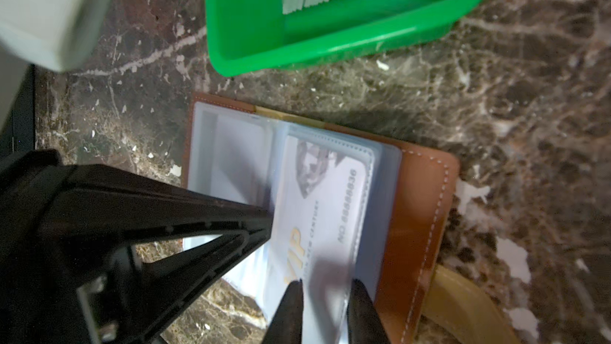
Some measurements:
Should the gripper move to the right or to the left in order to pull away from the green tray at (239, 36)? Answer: Right
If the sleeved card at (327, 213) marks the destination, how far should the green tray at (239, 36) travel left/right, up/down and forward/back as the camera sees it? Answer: 3.7 centimeters right, then 6.8 centimeters down, then 0.8 centimeters back
